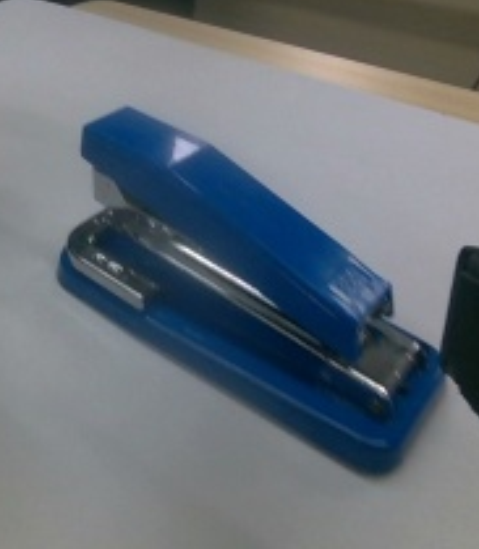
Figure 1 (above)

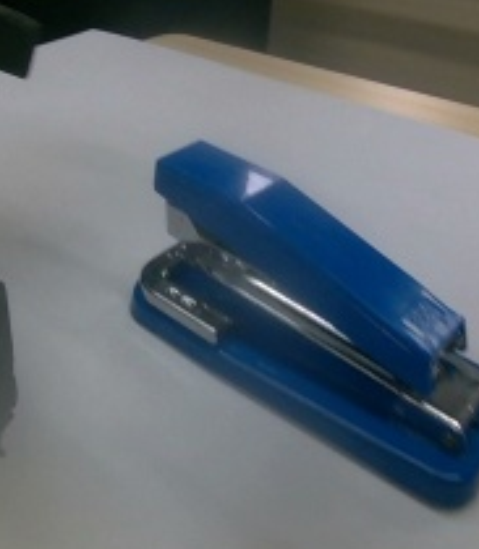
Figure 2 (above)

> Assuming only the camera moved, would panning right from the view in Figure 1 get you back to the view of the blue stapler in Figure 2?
no
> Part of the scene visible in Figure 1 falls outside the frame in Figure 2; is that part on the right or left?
right
